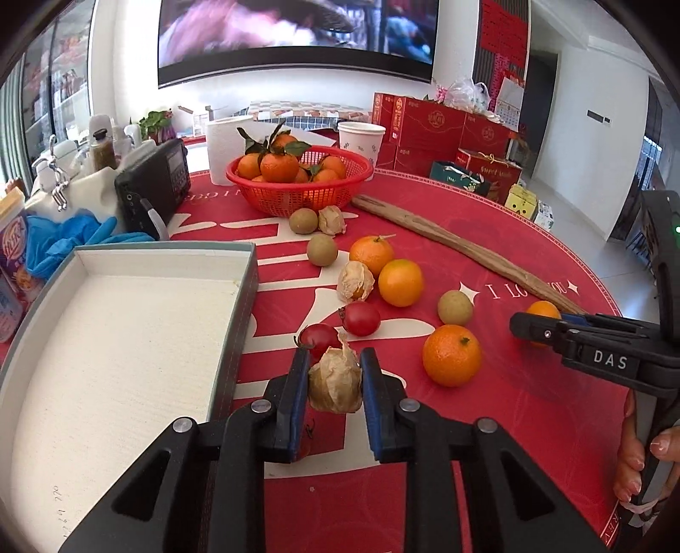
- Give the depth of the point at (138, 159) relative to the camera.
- 20.5 cm
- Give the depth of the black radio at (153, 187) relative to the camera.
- 21.3 cm
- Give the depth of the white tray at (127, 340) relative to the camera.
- 14.4 cm
